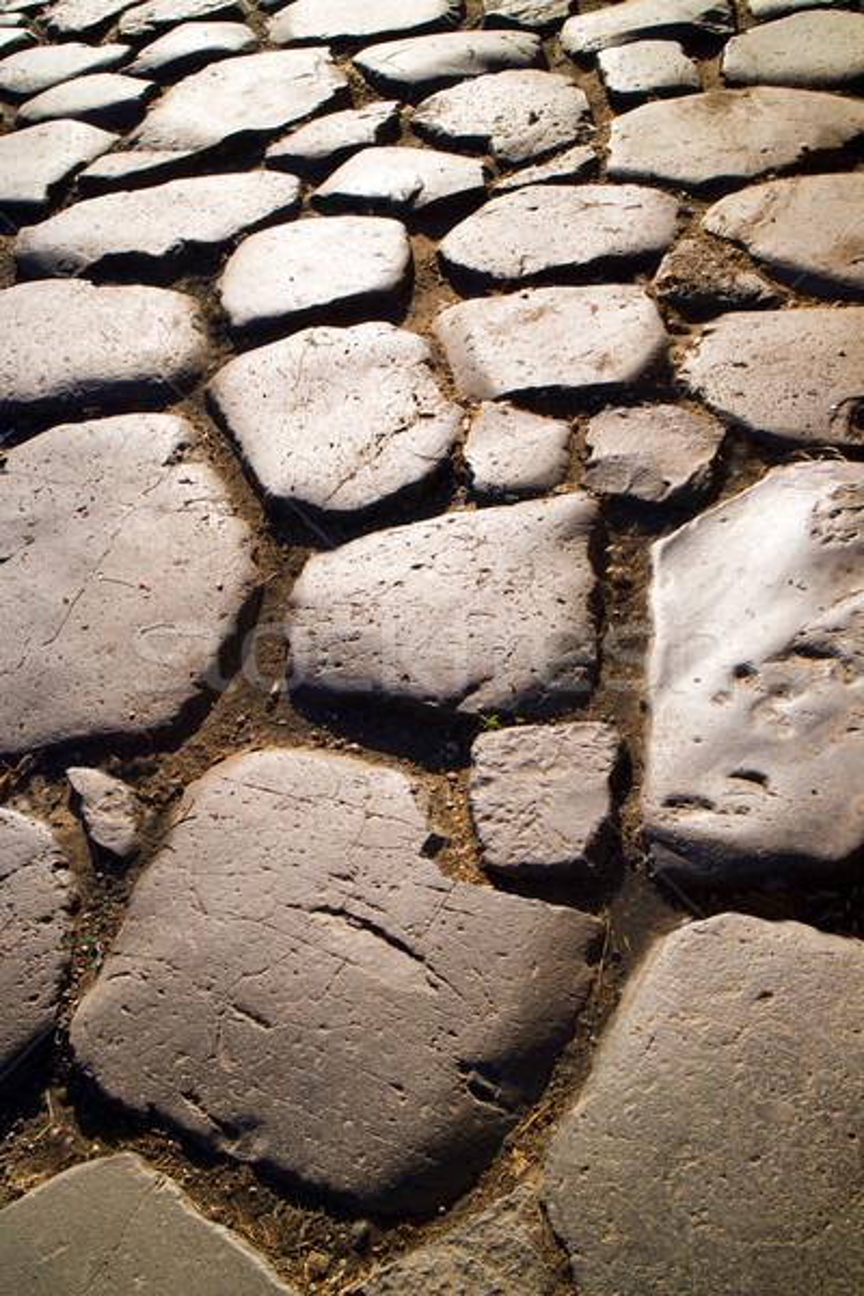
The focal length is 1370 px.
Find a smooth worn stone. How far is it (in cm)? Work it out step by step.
Pixel: (331, 988)
Opposite edges: (132, 906), (543, 1074)
Size in pixels = sqrt((543 - 132)^2 + (1074 - 906)^2) = 444 px
Actual size ≈ 50.0 cm
Distance = focal length * actual size / size in pixels = 1370 * 50.0 / 444 = 154.3 cm
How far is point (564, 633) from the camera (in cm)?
180.1
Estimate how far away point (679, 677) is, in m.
1.73
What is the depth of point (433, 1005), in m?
1.51
